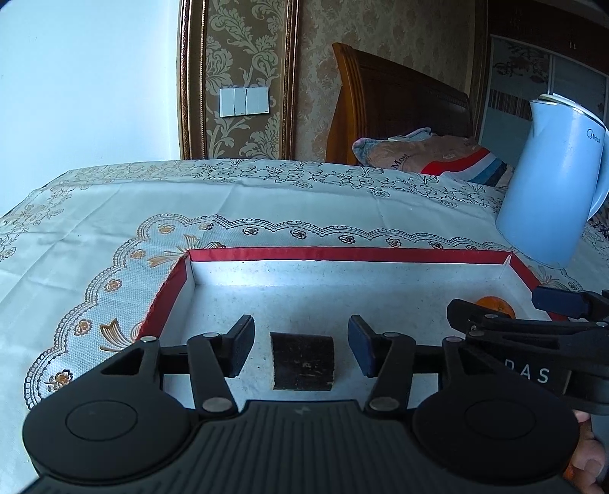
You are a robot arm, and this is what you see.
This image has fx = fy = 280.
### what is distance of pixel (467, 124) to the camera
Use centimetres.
200.0

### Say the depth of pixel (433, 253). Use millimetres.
236

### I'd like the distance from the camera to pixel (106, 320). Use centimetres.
18.5

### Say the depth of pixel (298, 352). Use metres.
0.145

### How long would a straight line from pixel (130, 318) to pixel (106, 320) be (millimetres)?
22

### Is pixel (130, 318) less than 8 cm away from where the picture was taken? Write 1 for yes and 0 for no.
0

